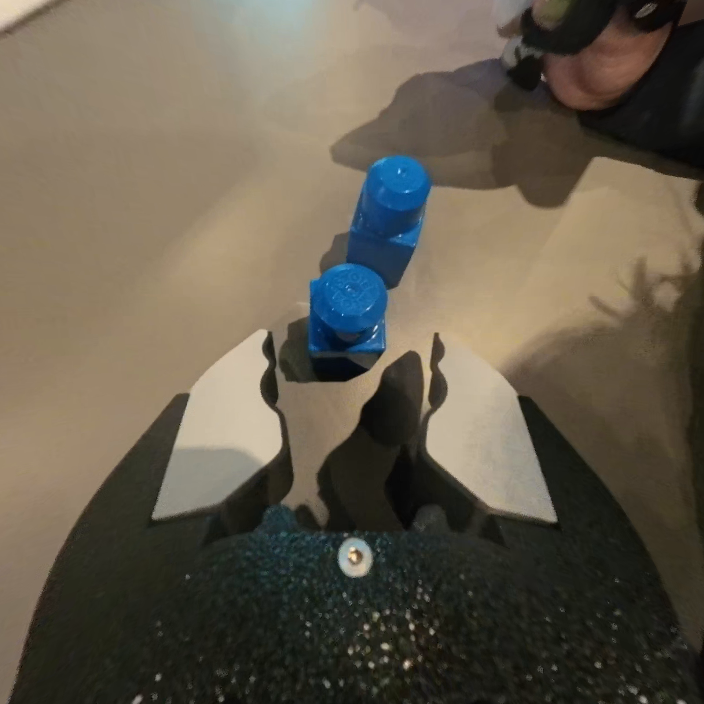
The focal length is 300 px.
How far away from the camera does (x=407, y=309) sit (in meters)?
0.167

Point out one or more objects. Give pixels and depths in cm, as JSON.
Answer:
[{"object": "table", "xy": [152, 228], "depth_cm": 16.8}]

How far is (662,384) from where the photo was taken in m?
0.166

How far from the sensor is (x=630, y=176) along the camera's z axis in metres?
0.207

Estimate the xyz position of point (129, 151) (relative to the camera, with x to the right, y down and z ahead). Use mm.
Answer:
(-135, -122, 180)

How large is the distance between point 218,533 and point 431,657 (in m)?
0.044

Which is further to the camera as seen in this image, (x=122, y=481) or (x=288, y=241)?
(x=288, y=241)

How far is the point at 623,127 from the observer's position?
20.4 cm

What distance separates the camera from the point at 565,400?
0.160 meters

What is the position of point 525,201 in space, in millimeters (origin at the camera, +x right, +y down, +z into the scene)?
(114, -99, 194)

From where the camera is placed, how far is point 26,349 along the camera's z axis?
0.144 metres

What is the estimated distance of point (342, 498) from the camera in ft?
0.453

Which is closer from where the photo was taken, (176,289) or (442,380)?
(442,380)

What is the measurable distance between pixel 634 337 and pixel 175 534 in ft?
0.770

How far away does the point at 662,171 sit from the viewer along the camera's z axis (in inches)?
8.29

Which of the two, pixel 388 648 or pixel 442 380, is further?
pixel 442 380

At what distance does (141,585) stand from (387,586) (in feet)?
0.134
